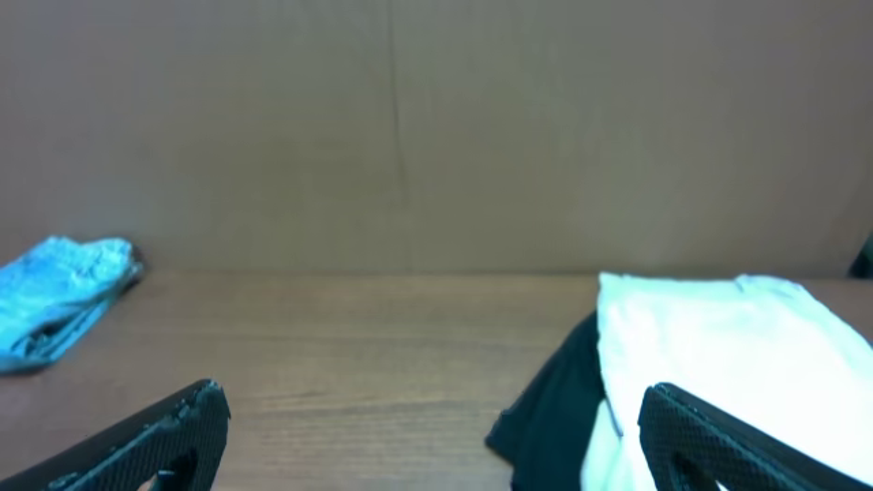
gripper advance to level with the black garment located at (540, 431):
24.0 centimeters
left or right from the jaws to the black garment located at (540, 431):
right
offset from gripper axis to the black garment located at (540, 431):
10.2 centimeters right, 26.9 centimeters down
